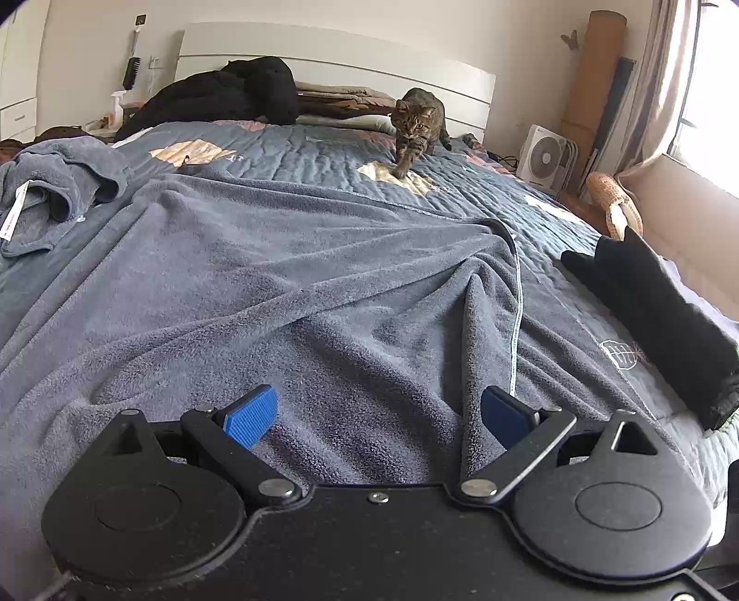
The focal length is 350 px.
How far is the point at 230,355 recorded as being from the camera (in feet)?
0.784

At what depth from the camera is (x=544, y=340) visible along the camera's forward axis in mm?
359

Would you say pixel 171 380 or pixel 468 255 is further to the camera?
pixel 468 255

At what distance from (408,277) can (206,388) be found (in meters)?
0.249

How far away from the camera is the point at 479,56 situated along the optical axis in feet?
4.887

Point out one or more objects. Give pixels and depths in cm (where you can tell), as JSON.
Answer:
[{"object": "quilt", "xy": [323, 148], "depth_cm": 92.5}, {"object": "towel", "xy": [259, 287], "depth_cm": 30.6}, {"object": "cat", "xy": [418, 125]}]

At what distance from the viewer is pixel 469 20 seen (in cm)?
136.0

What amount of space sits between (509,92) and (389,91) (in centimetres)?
73.1

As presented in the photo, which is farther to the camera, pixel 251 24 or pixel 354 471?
pixel 251 24

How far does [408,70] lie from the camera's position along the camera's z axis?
1462 mm

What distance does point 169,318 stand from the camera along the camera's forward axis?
25.1 cm

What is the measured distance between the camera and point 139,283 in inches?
10.69

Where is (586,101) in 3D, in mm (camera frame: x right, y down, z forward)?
(1226, -1199, 1495)

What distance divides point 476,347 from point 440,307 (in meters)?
0.071

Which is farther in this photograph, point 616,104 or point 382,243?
point 616,104

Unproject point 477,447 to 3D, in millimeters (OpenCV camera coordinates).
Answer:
(65, 92, 207)

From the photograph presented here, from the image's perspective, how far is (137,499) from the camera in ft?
0.156

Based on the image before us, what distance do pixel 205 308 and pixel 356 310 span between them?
0.137 m
